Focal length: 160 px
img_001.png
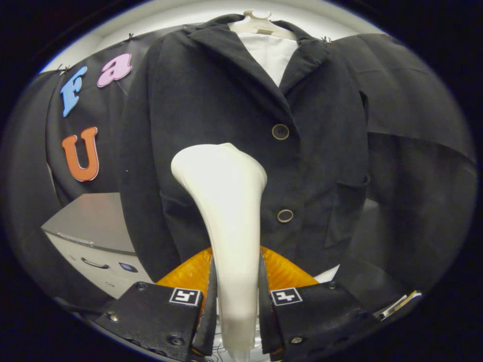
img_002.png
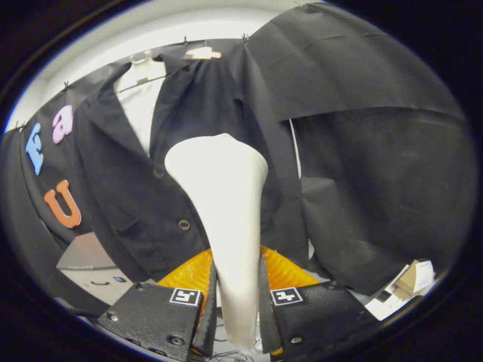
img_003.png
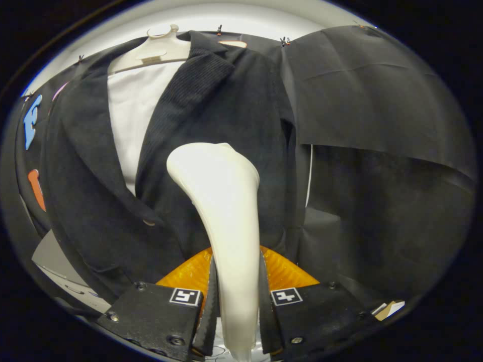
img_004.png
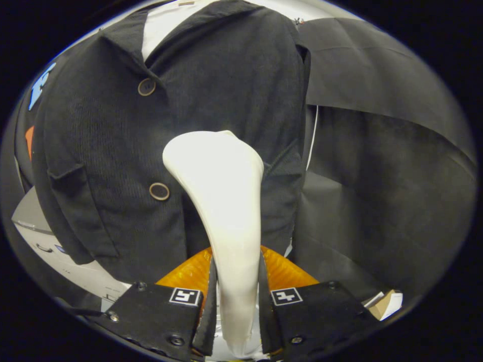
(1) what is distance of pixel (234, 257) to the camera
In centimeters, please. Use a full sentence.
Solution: Pixel (234, 257) is at a depth of 10.6 centimeters.
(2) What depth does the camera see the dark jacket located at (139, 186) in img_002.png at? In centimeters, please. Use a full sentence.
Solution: The dark jacket located at (139, 186) in img_002.png lies at roughly 26.4 centimeters from the camera.
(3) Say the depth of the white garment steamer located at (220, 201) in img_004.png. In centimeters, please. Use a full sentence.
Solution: The camera sees the white garment steamer located at (220, 201) in img_004.png at a depth of 11.9 centimeters.
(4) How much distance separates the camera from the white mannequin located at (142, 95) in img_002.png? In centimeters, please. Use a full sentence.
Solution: The range from the camera to the white mannequin located at (142, 95) in img_002.png is 25.0 centimeters.
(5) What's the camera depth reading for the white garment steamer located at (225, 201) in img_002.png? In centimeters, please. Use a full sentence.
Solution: Looking through the camera, the white garment steamer located at (225, 201) in img_002.png is about 12.0 centimeters away.
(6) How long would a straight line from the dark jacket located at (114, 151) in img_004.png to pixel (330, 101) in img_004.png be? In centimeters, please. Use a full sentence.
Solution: Going straight from the dark jacket located at (114, 151) in img_004.png to pixel (330, 101) in img_004.png covers 72.3 centimeters.
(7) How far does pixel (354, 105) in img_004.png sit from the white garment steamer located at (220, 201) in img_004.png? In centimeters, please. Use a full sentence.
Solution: Between the white garment steamer located at (220, 201) in img_004.png and pixel (354, 105) in img_004.png, the distance is 63.5 centimeters.
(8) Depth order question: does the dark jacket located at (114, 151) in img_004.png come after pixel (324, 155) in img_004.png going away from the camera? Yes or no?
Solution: No.
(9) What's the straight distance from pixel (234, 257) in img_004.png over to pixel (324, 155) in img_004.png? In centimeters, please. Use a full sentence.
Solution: Pixel (234, 257) in img_004.png and pixel (324, 155) in img_004.png are 74.8 centimeters apart.
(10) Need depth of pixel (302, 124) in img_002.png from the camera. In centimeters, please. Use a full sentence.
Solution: Pixel (302, 124) in img_002.png is at a depth of 74.2 centimeters.
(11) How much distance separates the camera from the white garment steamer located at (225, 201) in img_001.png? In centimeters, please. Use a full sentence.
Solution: The distance between the lens and the white garment steamer located at (225, 201) in img_001.png is 11.9 centimeters.
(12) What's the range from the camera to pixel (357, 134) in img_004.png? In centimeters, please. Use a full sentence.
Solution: The estimated depth of pixel (357, 134) in img_004.png from the camera is 50.7 centimeters.
